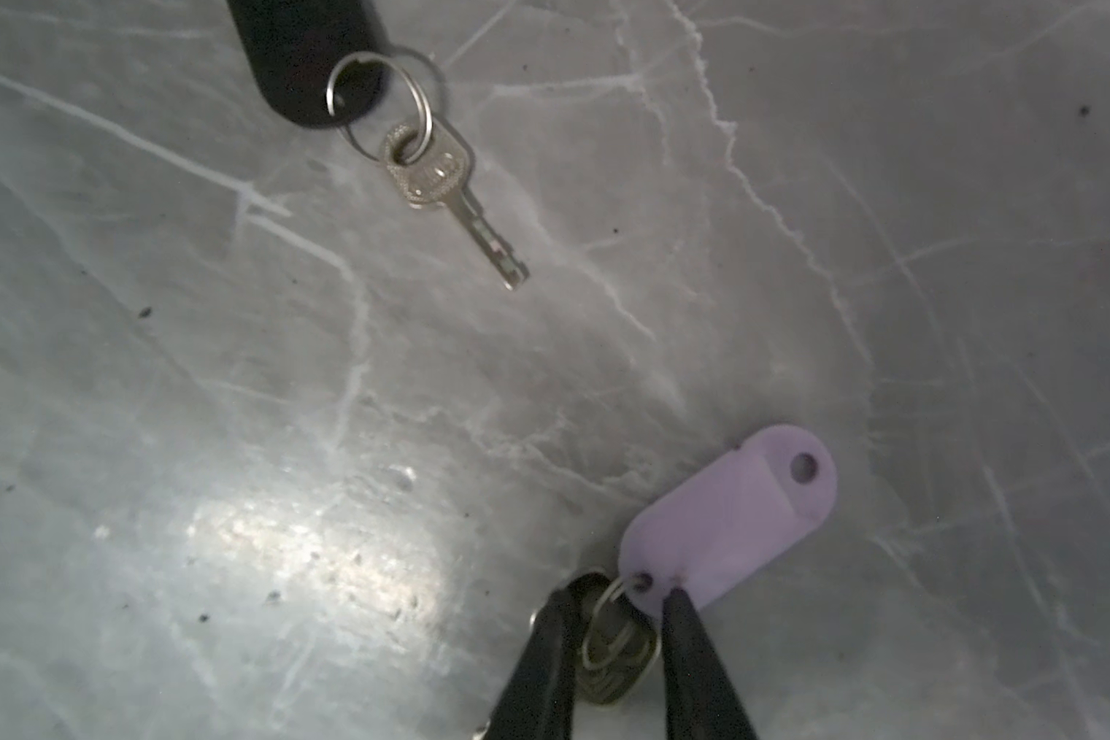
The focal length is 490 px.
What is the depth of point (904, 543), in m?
0.107
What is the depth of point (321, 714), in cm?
9.6
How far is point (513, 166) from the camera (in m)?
0.096
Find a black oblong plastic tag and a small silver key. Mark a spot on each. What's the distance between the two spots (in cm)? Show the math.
Black oblong plastic tag: pixel (292, 10), depth ≈ 8.9 cm
Small silver key: pixel (614, 663), depth ≈ 9.9 cm
Difference in the image plane ≈ 13.1 cm
Depth difference = 9.9 - 8.9 = 1.0 cm
Straight-line distance = √(difference in the image plane² + depth difference²) = √(13.1² + 1.0²) = 13.1 cm
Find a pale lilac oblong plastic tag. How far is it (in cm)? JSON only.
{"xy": [731, 518], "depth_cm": 10.0}
